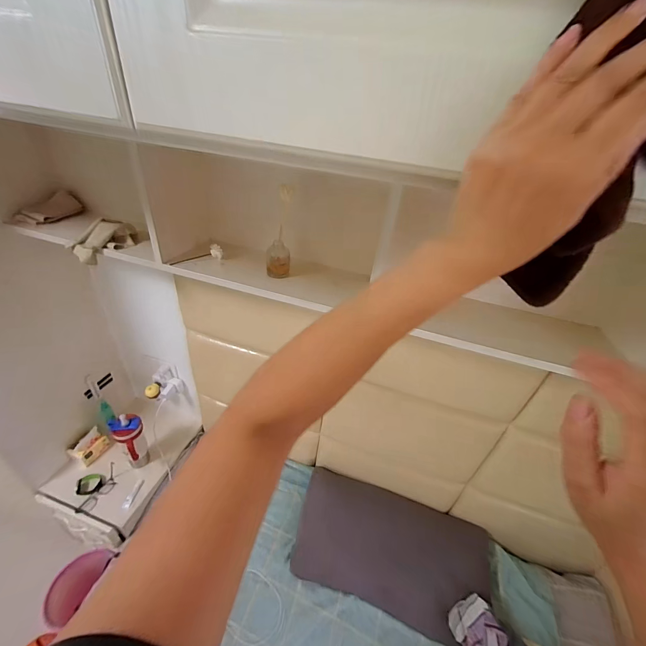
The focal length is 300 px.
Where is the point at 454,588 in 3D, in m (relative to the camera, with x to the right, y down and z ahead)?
(0.459, 0.931, 1.054)

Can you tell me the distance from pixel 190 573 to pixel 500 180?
11.32 inches

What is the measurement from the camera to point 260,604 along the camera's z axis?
1016 millimetres

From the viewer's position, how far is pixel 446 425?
1255 millimetres

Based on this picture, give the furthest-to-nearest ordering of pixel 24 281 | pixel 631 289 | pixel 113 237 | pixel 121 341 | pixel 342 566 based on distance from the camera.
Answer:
pixel 121 341, pixel 342 566, pixel 24 281, pixel 113 237, pixel 631 289

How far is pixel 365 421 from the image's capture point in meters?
1.35

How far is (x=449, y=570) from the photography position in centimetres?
108.9

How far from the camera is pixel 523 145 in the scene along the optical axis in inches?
6.72

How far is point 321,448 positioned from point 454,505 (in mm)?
588

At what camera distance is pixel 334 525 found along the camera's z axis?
3.994 feet

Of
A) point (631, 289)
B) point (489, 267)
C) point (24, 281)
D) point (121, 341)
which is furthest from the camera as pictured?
point (121, 341)

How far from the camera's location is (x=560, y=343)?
80.2 centimetres

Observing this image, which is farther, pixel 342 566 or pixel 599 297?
pixel 342 566

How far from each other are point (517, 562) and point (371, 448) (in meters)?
0.66

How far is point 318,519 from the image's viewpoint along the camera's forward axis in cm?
122.1

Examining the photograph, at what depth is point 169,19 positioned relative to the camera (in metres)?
0.22

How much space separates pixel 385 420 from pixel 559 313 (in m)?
0.78

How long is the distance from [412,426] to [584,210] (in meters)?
1.26

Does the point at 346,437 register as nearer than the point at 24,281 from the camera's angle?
No

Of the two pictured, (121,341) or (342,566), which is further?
(121,341)

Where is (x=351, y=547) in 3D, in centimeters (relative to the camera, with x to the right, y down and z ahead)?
(11.0, 87.7, 117.3)

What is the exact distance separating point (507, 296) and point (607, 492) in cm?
83.0

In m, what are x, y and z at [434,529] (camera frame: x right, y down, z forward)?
(0.438, 0.809, 1.181)
